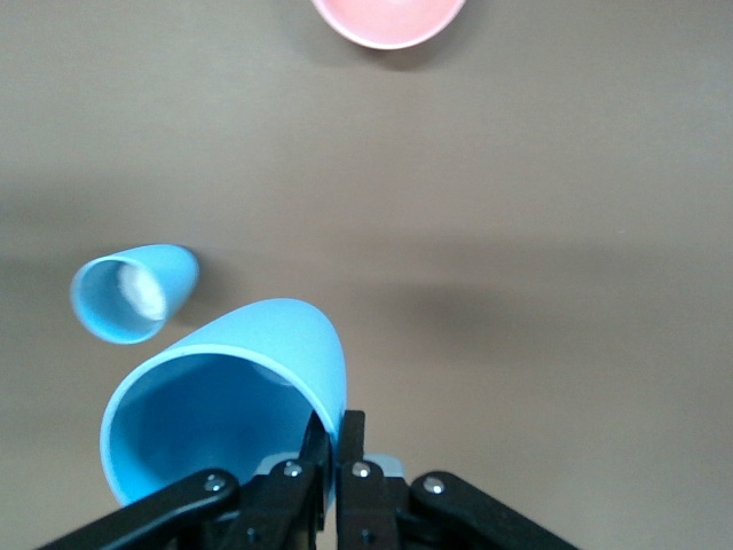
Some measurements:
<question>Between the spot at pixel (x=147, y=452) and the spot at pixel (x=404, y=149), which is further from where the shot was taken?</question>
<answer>spot at pixel (x=404, y=149)</answer>
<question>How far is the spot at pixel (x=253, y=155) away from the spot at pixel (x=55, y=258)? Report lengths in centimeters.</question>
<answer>24.5</answer>
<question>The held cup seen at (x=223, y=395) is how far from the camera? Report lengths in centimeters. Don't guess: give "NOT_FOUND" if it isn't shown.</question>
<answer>21.6</answer>
